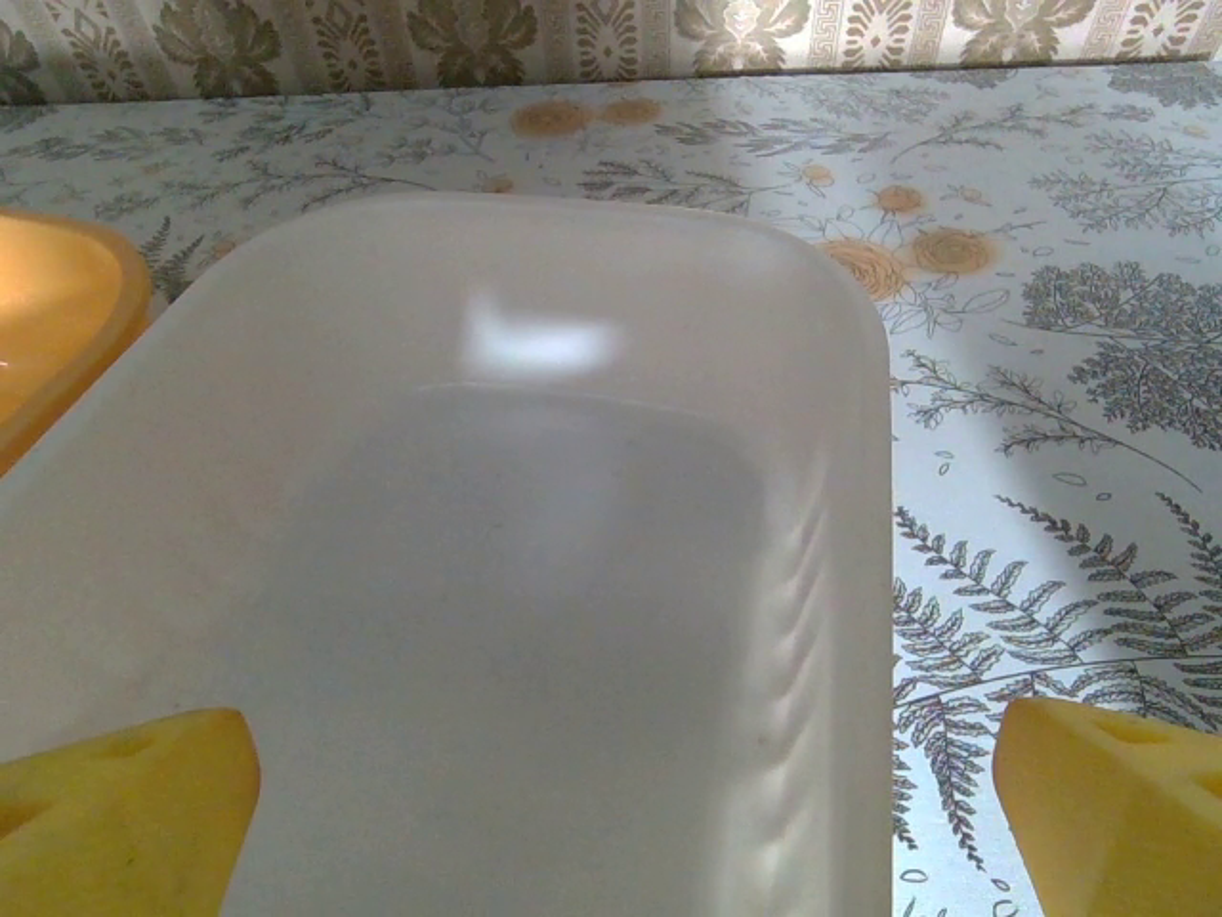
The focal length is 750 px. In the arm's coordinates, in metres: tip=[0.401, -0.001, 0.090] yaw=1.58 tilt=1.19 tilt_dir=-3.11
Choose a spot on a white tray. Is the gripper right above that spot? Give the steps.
White tray: at (485, 491)
Spot straight below the gripper: (645, 884)
Gap right in the picture ~ -0.041 m
Gap up in the picture ~ 0.099 m
Picture right, in the arm's axes = (cos(yaw), sin(yaw)) = (cos(1.58), sin(1.58)) = (-0.009, 1.000)
Picture up, in the arm's axes = (-sin(yaw), cos(yaw)) = (-1.000, -0.009)
Move = gap right * picture right + gap up * picture up = -0.041 * (-0.009, 1.000) + 0.099 * (-1.000, -0.009) = (-0.099, -0.042) m
Target = tip + move = (0.401, -0.001) + (-0.099, -0.042) = (0.302, -0.043) m
Length of the move = sqrt((-0.099)**2 + (-0.042)**2) = 0.108 m
Lined up (within 0.02 m)? 0.108 >= 0.02, so no
